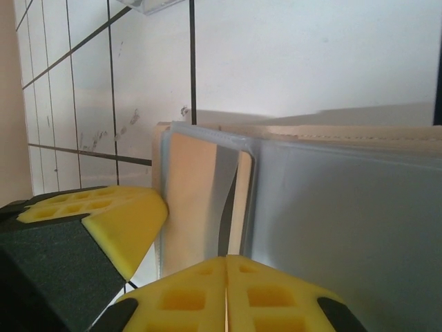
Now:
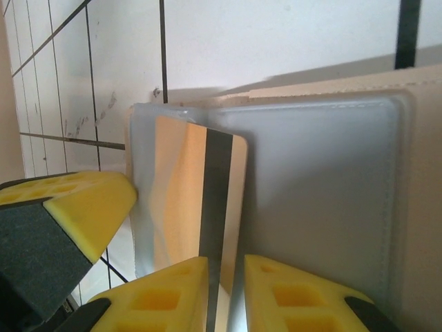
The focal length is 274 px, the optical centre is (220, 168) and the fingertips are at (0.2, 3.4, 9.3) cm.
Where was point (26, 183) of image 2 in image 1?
[57, 197]
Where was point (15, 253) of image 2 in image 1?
[52, 269]
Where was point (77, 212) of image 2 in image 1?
[114, 229]
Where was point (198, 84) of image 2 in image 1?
[229, 108]
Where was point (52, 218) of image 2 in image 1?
[90, 235]
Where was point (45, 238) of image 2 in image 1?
[82, 254]
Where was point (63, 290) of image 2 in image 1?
[97, 307]
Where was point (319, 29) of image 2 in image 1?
[359, 63]
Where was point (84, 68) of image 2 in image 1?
[104, 84]
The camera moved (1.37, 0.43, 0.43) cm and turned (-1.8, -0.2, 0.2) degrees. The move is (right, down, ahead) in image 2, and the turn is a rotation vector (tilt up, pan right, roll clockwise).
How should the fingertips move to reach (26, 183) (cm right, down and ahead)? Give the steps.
Match in image 1: (57, 197)
Lens distortion: small
Corrected for the turn = (57, 197) rotated by (1.8, 0.2, -0.2) degrees = (59, 189)
Disparity in x = 59 − 26 = 33 px
Pixels from centre = 59 − 220 = -161 px
Depth = (focal length × move right − pixels from centre × move ahead) / disparity = (274 × 1.37 − (-161) × 0.43) / 33 = (375.38 − (-69.23)) / 33 = 444.61 / 33 = 13.5 cm
Right of the camera = (x − centre x) × depth / focal length = (26 − 220) × 13.5 / 274 = -9.6 cm
Down from the camera = (y − centre y) × depth / focal length = (183 − 168) × 13.5 / 274 = 0.7 cm
Offset = (right, down, depth) − fingertips = (-9.6, 0.7, 13.5) − (0.2, 3.4, 9.3) = (-9.8, -2.7, 4.2) cm
Would closing now pinch that exact spot? no
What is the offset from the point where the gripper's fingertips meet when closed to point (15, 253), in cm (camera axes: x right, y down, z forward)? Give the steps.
Match in image 1: (52, 269)
Lens distortion: small
Corrected for the turn = (52, 269) rotated by (1.8, 0.2, -0.2) degrees = (55, 260)
Disparity in x = 55 − 15 = 40 px
Pixels from centre = 55 − 220 = -165 px
Depth = (focal length × move right − pixels from centre × move ahead) / disparity = (274 × 1.37 − (-165) × 0.43) / 40 = (375.38 − (-70.95)) / 40 = 446.33 / 40 = 11.2 cm
Right of the camera = (x − centre x) × depth / focal length = (15 − 220) × 11.2 / 274 = -8.4 cm
Down from the camera = (y − centre y) × depth / focal length = (253 − 168) × 11.2 / 274 = 3.5 cm
Offset = (right, down, depth) − fingertips = (-8.4, 3.5, 11.2) − (0.2, 3.4, 9.3) = (-8.6, 0.1, 1.9) cm
Would closing now pinch that exact spot? no
